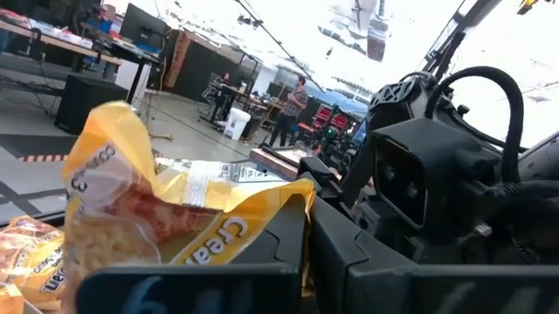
<question>Work out whether the surface at (234, 94) or the surface at (421, 41) is the more distant one. Reply in plain English.</question>
<answer>The more distant is the surface at (234, 94).</answer>
<question>What is the depth value of the surface at (320, 32) (meters)? Round it. Reply in plain English.</question>
<answer>Around 5.6m.</answer>
<question>Checking: how far is the surface at (320, 32) from the surface at (421, 41) (meters)? Round it. Reply in plain English.</question>
<answer>1.9m</answer>
<question>If I'm looking through this camera, how far away is the surface at (285, 79) (meters)? Round it. Reply in plain English.</question>
<answer>Depth: 5.9m.</answer>
<question>Which is further into the scene, the surface at (273, 16) or the surface at (42, 17)? Reply in plain English.</question>
<answer>It would be the surface at (273, 16).</answer>
<question>Let me know the depth of the surface at (372, 44). Use meters. Round it. Reply in plain English.</question>
<answer>Its depth is about 5.3m.</answer>
